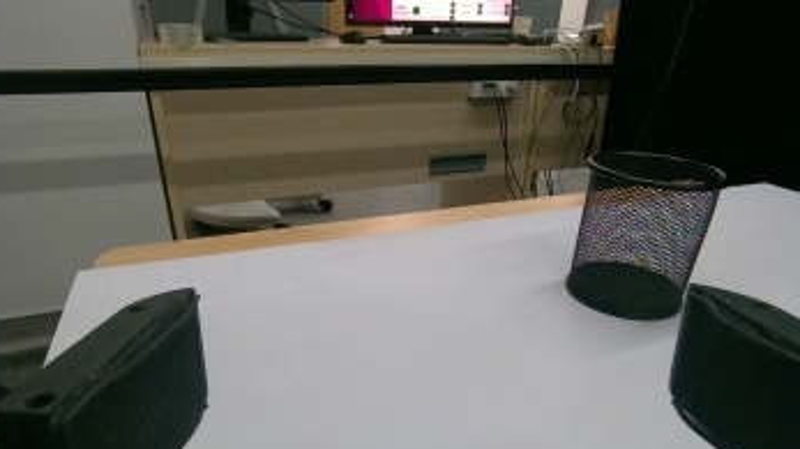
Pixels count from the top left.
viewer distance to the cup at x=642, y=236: 326 millimeters
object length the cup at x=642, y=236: 124 millimeters
